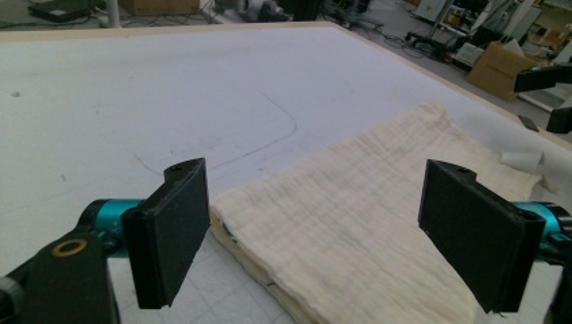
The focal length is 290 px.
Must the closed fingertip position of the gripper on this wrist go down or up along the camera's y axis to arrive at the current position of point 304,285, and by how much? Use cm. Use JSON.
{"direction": "down", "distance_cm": 6.1}

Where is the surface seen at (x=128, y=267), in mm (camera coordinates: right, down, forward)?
(-73, 50, 135)

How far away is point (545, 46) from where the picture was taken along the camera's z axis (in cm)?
326.0

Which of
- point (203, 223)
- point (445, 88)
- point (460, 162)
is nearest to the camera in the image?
point (203, 223)

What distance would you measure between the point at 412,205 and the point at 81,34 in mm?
375

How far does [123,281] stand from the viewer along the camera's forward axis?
0.133 metres

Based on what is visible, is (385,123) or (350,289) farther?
(385,123)

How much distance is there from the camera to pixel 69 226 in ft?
0.497

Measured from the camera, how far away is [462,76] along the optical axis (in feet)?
9.314

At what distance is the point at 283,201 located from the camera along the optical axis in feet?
0.651

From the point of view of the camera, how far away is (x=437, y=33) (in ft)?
11.397

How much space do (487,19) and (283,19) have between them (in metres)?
2.361

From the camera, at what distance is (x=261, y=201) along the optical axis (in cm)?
19.0

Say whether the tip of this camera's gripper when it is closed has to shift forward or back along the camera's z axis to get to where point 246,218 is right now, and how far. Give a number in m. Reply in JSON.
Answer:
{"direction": "forward", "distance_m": 0.061}

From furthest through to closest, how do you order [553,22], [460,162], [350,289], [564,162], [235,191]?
[553,22] > [564,162] > [460,162] > [235,191] > [350,289]

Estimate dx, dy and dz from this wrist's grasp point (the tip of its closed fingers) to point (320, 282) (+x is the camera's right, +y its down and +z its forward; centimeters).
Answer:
(0.9, 6.1, 5.0)

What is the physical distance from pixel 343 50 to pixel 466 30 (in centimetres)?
368.7

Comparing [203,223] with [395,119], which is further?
[395,119]

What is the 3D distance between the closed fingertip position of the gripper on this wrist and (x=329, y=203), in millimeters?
104

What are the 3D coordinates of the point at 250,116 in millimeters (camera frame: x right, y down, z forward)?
(-32, -41, 270)

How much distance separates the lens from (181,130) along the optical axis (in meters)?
0.232

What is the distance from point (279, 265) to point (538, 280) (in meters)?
0.189

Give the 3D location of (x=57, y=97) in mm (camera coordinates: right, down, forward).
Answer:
(-177, -49, 225)

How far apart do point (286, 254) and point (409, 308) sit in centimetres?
7.5

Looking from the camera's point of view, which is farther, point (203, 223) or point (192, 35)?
point (192, 35)

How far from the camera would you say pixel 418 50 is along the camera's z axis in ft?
10.297

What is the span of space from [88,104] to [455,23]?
14.003 feet
